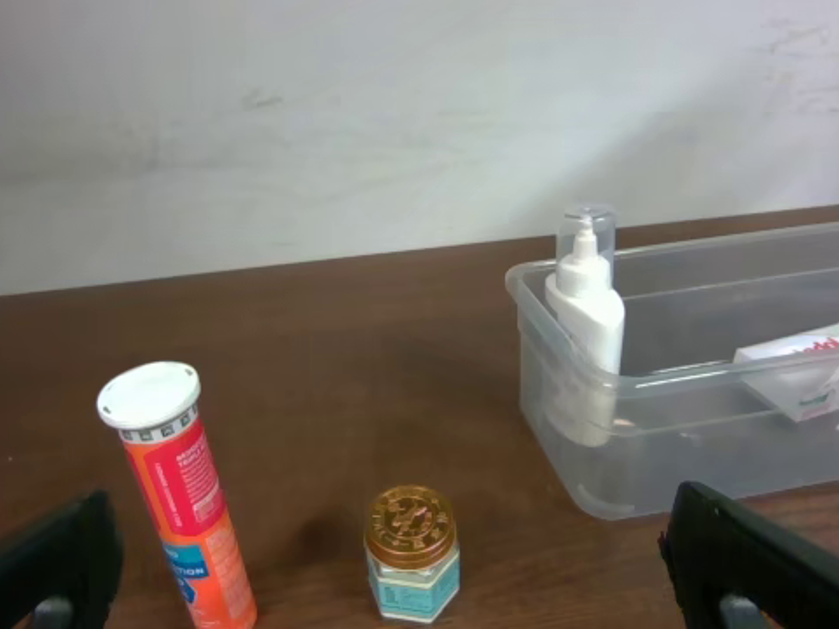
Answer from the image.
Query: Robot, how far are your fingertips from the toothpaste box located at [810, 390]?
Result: 9.8 in.
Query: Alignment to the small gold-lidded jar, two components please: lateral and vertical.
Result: 0.2 in to the right, then 4.5 in down.
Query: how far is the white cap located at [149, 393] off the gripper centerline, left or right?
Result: 3.4 in to the left.
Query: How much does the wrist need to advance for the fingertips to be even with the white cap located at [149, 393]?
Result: 3.7 in.
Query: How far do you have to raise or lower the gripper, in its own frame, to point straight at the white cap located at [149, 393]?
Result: 1.5 in down.
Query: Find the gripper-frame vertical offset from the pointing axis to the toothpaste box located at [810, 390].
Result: 2.8 in down.
